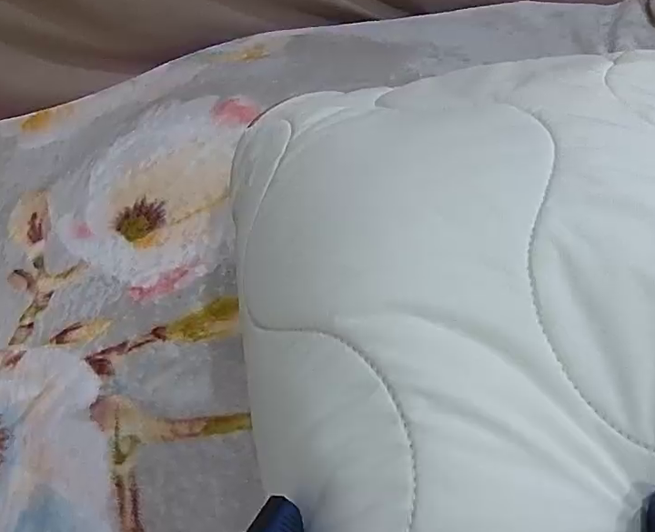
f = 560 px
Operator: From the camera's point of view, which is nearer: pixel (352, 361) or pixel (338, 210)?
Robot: pixel (352, 361)
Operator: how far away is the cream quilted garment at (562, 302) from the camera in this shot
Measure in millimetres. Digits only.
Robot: 123
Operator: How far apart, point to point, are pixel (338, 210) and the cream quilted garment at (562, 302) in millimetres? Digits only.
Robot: 69
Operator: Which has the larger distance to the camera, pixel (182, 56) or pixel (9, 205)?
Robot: pixel (182, 56)
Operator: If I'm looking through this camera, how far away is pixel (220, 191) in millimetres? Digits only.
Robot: 354
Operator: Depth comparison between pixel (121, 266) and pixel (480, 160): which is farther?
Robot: pixel (121, 266)
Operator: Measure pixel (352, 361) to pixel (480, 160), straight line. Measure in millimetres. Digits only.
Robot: 71
